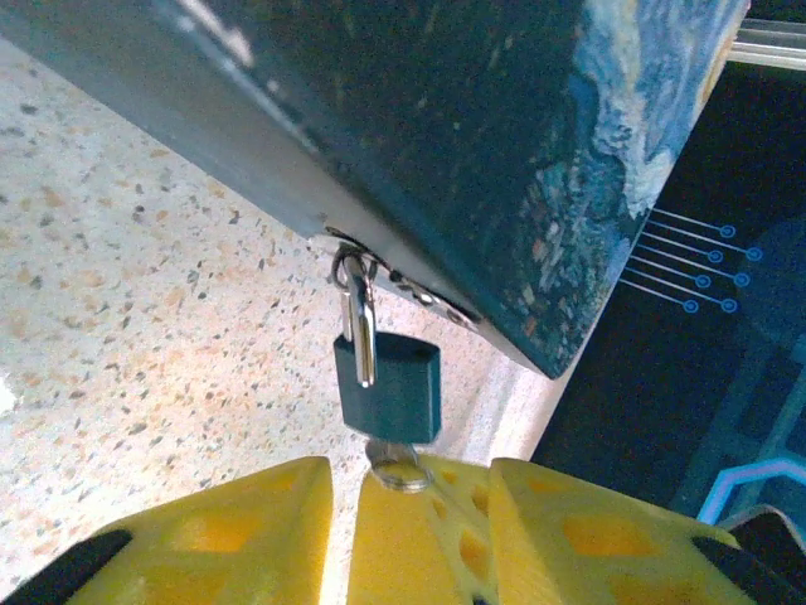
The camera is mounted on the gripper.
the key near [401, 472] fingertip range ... 0.032 metres.
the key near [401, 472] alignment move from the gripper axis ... 0.002 metres to the left, 0.021 metres down.
